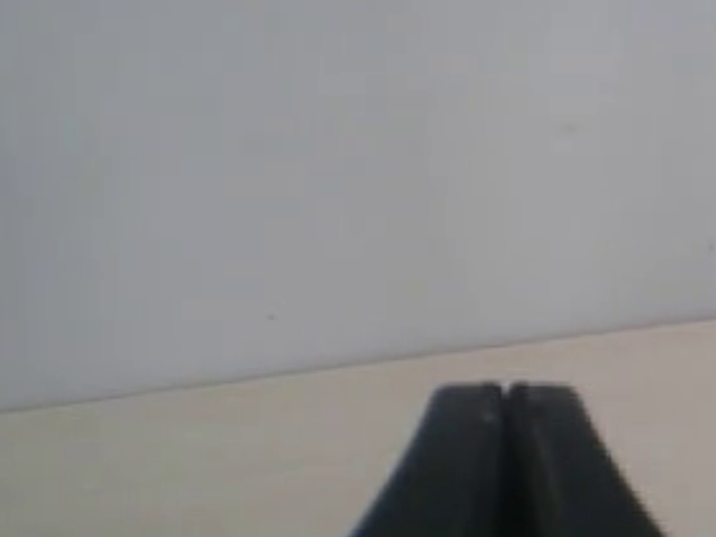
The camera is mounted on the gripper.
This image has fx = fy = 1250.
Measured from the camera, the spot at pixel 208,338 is 0.736 metres away.
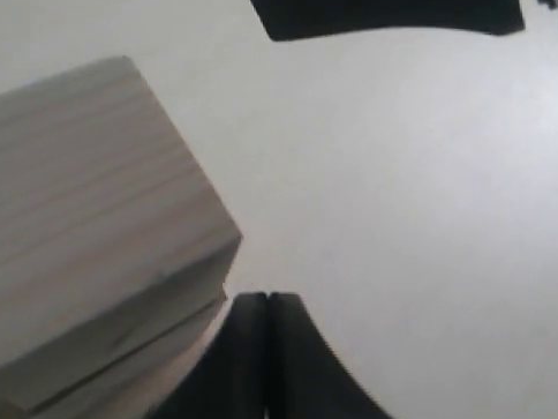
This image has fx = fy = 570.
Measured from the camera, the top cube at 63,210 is 0.100 metres away.
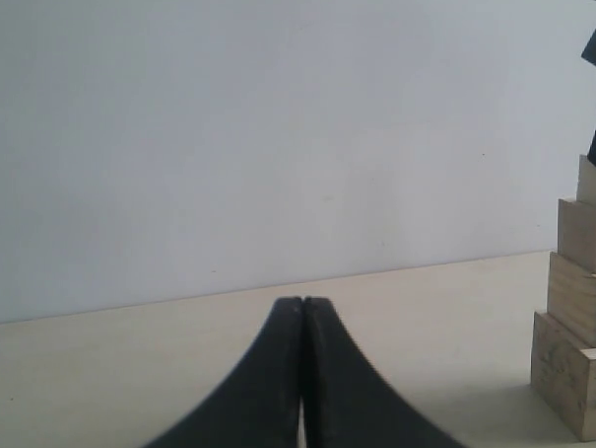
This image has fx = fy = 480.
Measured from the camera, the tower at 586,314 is 0.392 metres away.
